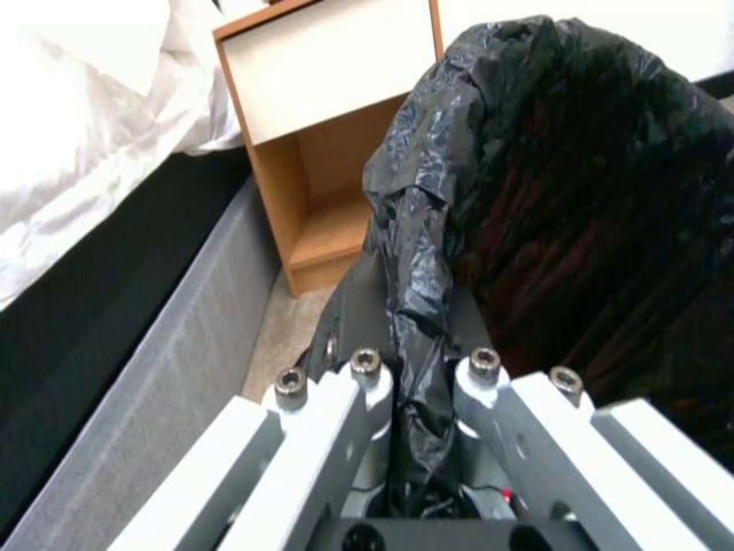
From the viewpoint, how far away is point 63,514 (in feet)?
1.152

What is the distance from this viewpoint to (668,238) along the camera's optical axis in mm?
175

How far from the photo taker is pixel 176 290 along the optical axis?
60.0cm

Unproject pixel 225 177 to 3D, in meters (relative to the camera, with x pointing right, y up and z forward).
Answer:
(-0.313, 0.161, 0.824)

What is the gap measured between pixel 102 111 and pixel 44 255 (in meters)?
0.146

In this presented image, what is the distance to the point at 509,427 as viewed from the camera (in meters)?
0.081

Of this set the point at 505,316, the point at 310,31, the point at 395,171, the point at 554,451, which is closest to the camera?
the point at 554,451

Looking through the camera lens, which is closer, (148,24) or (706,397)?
(706,397)

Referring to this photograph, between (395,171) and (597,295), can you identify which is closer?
(395,171)

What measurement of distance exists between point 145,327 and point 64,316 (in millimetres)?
124

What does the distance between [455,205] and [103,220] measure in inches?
20.47

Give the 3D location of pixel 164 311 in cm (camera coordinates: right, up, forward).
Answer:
(-30.7, -4.2, 56.5)

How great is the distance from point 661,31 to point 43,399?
1.296 metres

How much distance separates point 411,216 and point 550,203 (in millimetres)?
97

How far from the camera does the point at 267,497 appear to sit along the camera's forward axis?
63 millimetres

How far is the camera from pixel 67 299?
417 millimetres

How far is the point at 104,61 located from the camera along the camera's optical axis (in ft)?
1.272

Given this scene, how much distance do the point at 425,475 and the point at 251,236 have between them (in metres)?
0.808

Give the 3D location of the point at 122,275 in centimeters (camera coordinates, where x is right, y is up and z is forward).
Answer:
(-33.0, -0.1, 50.0)

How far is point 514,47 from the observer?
0.121m

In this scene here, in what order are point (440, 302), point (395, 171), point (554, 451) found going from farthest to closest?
point (395, 171) > point (440, 302) > point (554, 451)

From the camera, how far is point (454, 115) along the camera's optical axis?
0.111 metres

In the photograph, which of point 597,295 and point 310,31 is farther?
point 310,31
